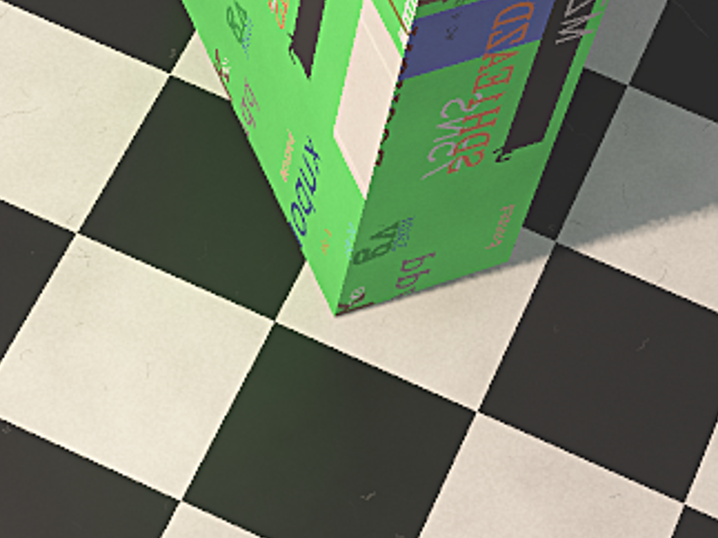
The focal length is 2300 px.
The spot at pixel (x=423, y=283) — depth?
approx. 48.2cm
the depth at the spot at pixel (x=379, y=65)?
approx. 41.1cm
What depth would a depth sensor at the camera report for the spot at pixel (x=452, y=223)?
approx. 46.4cm
